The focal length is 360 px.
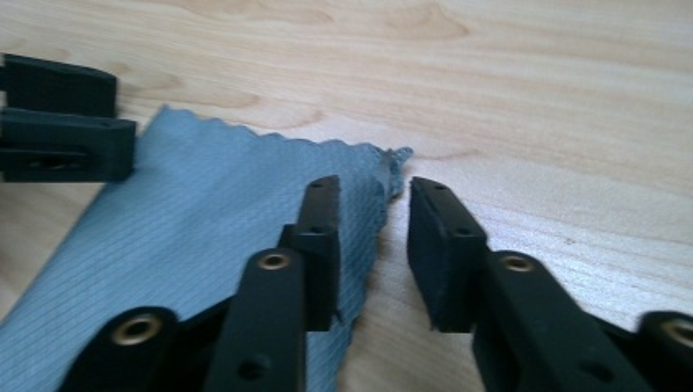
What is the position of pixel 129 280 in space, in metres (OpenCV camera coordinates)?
(-0.073, 0.028, 0.119)

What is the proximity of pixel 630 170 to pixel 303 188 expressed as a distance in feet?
0.37

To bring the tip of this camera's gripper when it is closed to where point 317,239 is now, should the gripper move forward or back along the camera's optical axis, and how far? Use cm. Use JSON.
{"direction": "back", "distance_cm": 4.0}

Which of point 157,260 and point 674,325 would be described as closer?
point 674,325

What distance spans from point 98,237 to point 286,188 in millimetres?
77

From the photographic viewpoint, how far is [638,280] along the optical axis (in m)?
0.10

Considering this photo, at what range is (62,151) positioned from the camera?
0.12m

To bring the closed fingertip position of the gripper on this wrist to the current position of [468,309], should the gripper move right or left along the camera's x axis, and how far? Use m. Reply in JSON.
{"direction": "right", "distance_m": 0.018}

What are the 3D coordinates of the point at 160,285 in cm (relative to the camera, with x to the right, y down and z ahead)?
(-5.8, 2.8, 11.0)

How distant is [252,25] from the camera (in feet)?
0.62

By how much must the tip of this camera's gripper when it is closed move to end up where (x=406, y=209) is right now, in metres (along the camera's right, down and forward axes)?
(0.011, -0.002, 0.006)

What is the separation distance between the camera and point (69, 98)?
0.518 feet

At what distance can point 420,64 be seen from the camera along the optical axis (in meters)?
0.16

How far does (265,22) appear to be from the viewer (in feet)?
0.61

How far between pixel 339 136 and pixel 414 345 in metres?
0.08

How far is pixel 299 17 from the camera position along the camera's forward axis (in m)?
0.18

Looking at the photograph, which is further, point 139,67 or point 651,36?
point 139,67

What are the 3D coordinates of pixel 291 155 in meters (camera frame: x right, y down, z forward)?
(-0.020, -0.015, 0.132)

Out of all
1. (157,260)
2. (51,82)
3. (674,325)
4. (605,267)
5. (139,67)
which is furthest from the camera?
(139,67)

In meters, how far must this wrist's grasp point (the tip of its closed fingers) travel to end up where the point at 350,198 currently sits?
0.01

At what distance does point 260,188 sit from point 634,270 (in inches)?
4.83

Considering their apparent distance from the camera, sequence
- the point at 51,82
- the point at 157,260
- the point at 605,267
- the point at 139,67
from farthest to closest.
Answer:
1. the point at 139,67
2. the point at 51,82
3. the point at 157,260
4. the point at 605,267

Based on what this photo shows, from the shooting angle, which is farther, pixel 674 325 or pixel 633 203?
pixel 633 203

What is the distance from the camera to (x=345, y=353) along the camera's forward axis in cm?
10.3

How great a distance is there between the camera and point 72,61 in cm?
20.1

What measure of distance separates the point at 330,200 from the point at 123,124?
96mm

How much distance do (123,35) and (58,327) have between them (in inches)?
6.46
